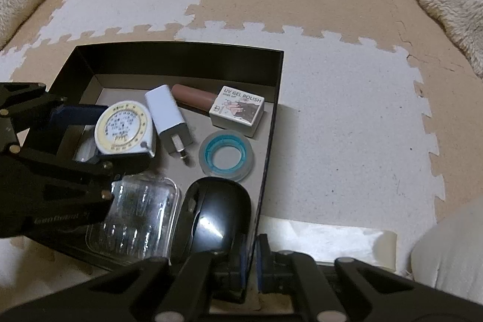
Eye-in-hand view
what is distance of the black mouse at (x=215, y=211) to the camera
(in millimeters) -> Somewhere near 185 millimeters.
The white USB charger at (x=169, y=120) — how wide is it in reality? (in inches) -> Somewhere near 0.9 inches.
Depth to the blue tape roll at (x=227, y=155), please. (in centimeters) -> That's 23.2 centimeters.
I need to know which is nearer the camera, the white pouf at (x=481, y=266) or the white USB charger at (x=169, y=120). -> The white pouf sits closer.
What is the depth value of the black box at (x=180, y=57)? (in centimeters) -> Around 21.4 centimeters.
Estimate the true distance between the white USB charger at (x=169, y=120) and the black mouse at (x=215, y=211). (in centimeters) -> About 8.0 centimeters, straight-line.
